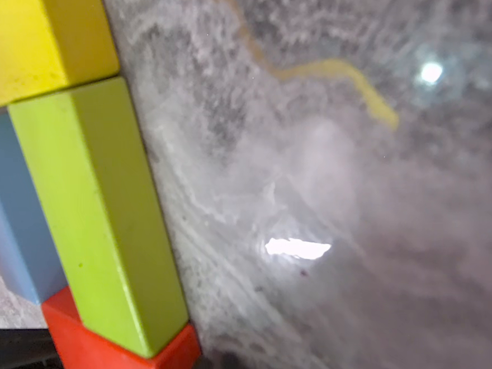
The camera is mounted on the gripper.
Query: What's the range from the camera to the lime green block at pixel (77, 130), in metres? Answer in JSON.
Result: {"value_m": 0.075}
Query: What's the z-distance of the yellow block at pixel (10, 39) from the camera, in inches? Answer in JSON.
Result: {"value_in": 3.1}
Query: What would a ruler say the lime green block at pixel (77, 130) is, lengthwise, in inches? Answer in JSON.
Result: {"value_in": 2.4}
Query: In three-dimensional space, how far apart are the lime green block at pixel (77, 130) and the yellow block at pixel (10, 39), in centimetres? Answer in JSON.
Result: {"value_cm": 2.5}
